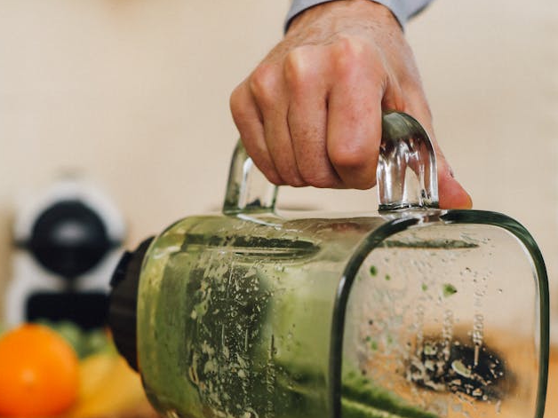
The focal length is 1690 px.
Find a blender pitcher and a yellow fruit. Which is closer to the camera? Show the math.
Blender pitcher: pixel (349, 340), depth ≈ 85.3 cm
Yellow fruit: pixel (106, 386), depth ≈ 131.3 cm
Depths: 85.3 < 131.3
Answer: blender pitcher
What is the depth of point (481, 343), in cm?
88.6
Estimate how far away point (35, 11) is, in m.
1.724
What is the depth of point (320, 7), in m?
1.007
